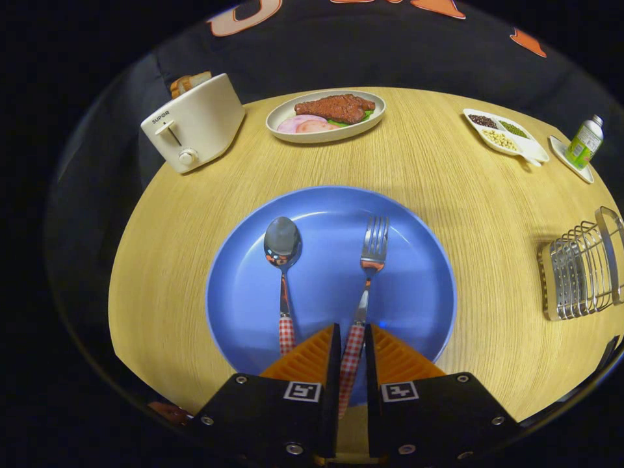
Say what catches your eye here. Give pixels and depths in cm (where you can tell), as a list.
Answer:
- food dish (326, 116): 29.6 cm
- worktop (491, 215): 16.6 cm
- spoon (283, 264): 18.4 cm
- blue plate (418, 292): 14.4 cm
- wire cutlery holder (585, 266)
- fork (367, 273): 16.6 cm

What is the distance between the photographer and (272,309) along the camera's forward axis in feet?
0.56

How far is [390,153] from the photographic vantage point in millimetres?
244

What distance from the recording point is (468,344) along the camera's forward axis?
11.6 cm

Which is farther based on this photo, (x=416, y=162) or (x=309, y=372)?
(x=416, y=162)

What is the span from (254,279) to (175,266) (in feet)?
0.46

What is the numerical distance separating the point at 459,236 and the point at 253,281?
0.655 ft

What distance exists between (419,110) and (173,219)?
1.557ft

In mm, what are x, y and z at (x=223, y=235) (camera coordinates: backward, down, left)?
(-237, 1, 105)

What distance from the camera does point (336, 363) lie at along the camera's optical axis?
0.314ft

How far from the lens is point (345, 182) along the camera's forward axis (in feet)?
0.77

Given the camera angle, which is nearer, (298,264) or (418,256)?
(418,256)

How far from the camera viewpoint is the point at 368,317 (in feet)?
0.49

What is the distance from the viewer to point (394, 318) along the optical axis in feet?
0.46

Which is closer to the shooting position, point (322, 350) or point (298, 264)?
point (322, 350)

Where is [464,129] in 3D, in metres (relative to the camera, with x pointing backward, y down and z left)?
(-0.248, -0.213, -0.243)

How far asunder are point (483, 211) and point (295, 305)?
21.9cm

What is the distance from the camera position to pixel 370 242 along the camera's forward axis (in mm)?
177
